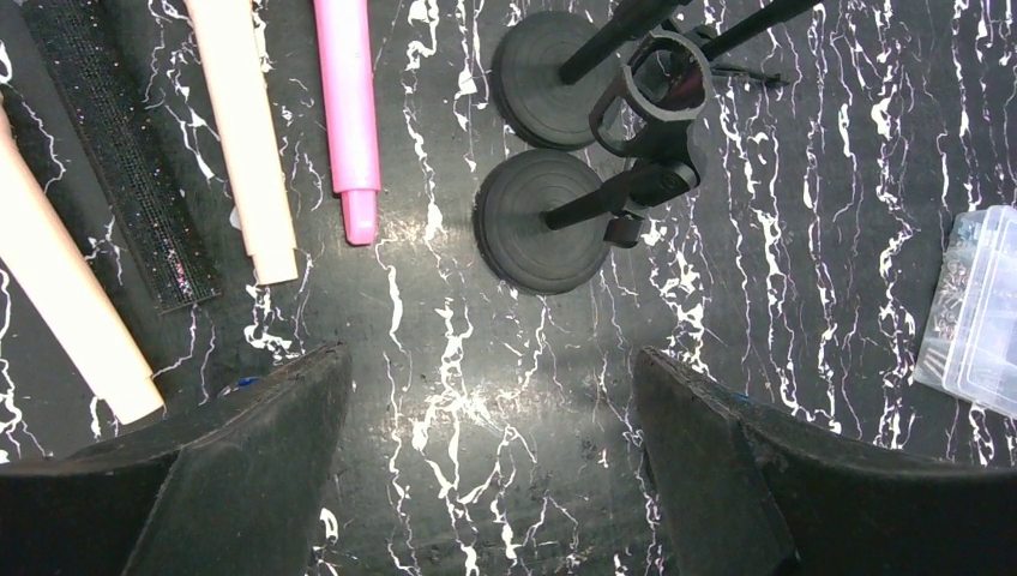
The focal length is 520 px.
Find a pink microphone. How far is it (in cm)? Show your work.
Location: (344, 39)
Opposite edges: (326, 123), (375, 119)
Apparent size = sqrt((375 - 326)^2 + (123 - 119)^2) = 49 px
True size: about 3.2 cm
Depth = focal length * true size / apparent size = 520 * 3.2 / 49 = 34.0 cm
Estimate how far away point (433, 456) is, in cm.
39.7
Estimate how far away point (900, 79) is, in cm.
53.9
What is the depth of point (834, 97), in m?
0.512
